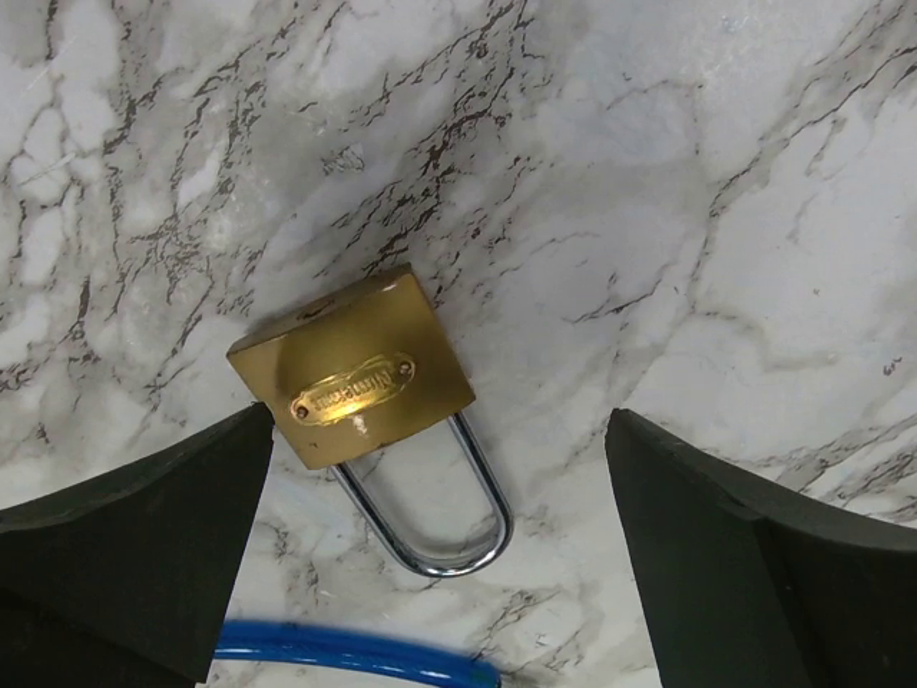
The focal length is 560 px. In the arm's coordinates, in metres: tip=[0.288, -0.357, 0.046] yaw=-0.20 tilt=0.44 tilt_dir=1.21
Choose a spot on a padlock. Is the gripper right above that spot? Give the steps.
Padlock: at (358, 371)
Where the gripper would land: (436, 397)
Offset right in the image ≈ -0.021 m
Offset up in the image ≈ 0.010 m
Image right, in the arm's axes = (cos(yaw), sin(yaw)) = (cos(-0.20), sin(-0.20)) = (0.980, -0.199)
Image up, in the arm's axes = (-sin(yaw), cos(yaw)) = (0.199, 0.980)
Move = offset right × image right + offset up × image up = -0.021 × (0.980, -0.199) + 0.010 × (0.199, 0.980) = (-0.019, 0.014) m
Goal = tip + move = (0.288, -0.357) + (-0.019, 0.014) = (0.269, -0.343) m
Distance to move = √((-0.019)² + 0.014²) = 0.024 m
Lined up (within 0.02 m)? 0.024 ≥ 0.02, so no
